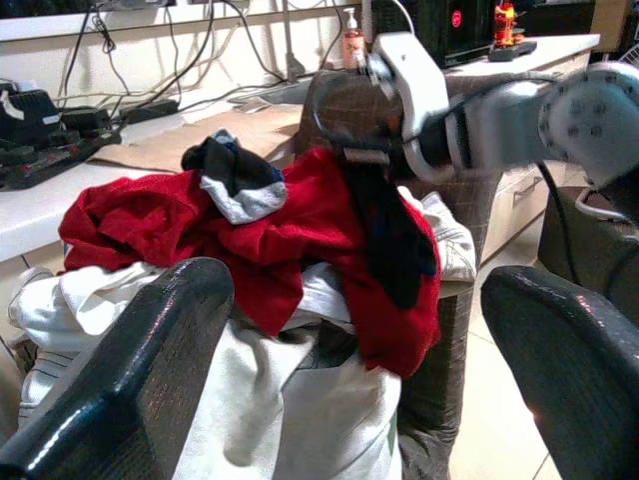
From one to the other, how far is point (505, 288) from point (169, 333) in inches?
2.78

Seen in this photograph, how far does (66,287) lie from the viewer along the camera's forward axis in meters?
0.288

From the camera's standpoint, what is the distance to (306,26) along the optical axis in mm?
1164

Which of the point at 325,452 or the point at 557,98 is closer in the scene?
the point at 557,98

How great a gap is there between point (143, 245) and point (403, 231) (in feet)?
0.679

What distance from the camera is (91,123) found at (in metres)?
0.714

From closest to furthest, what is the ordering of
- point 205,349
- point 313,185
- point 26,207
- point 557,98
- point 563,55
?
point 205,349 → point 557,98 → point 313,185 → point 26,207 → point 563,55

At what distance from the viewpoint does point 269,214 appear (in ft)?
1.080

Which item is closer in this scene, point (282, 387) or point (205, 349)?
point (205, 349)

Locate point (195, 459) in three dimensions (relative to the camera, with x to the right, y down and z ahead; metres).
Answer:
(-0.078, 0.133, 0.245)

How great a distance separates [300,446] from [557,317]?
305 millimetres

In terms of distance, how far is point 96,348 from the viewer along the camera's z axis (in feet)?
0.207

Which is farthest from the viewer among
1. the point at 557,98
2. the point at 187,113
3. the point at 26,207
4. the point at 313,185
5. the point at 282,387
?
the point at 187,113

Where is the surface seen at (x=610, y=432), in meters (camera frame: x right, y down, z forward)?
(0.045, 0.029, 0.062)

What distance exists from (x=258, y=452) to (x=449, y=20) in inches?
44.32

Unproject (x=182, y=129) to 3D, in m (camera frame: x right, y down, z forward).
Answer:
(-0.286, -0.232, 0.809)

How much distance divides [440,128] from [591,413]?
25.0 centimetres

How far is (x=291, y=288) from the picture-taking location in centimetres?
30.5

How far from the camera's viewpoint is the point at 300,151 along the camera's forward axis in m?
0.700

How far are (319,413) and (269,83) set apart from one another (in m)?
1.028

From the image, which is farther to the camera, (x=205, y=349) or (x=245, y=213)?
(x=245, y=213)

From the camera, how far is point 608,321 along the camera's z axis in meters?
0.067

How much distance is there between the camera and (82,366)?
60 mm
